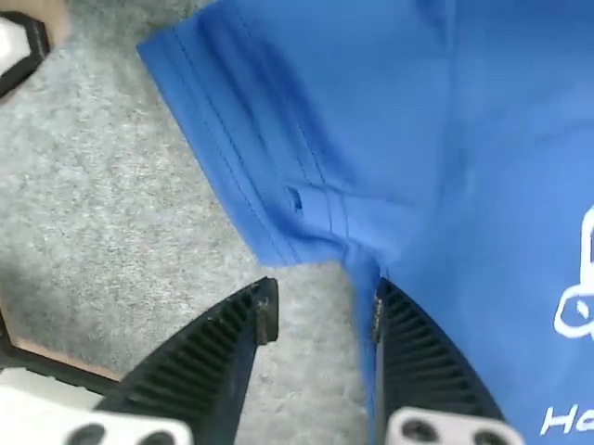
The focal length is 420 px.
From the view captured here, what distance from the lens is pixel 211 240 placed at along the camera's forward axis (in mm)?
195

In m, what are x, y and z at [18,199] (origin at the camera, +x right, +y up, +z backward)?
(-0.124, 0.010, -0.181)

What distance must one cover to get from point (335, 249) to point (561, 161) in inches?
4.24

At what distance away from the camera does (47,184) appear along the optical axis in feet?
0.590

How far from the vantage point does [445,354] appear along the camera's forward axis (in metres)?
0.095

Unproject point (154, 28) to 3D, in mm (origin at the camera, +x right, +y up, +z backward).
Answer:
(-59, 76, -163)

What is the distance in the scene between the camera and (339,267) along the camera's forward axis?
0.205 meters

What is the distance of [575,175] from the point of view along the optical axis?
7.49 inches

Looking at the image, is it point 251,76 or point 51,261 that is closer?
point 251,76

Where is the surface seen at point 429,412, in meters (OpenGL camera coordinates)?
(0.022, -0.034, -0.075)

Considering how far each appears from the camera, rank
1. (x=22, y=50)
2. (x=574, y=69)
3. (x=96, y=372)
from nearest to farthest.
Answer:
(x=22, y=50) < (x=574, y=69) < (x=96, y=372)

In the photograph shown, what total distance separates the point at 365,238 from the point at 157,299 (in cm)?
10.5

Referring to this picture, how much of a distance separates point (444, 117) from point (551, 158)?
2.14 inches

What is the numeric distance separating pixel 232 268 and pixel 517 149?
0.138 meters

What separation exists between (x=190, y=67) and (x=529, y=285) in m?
0.181

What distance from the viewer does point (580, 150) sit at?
187 millimetres

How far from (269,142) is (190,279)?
0.077 metres

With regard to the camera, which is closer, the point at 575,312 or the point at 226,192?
the point at 226,192

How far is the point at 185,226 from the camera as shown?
19.2 centimetres

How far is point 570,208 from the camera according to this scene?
0.195 m

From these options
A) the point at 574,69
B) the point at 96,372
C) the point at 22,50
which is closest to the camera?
the point at 22,50

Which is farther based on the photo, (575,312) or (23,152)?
(575,312)

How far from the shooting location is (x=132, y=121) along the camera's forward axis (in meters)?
0.174
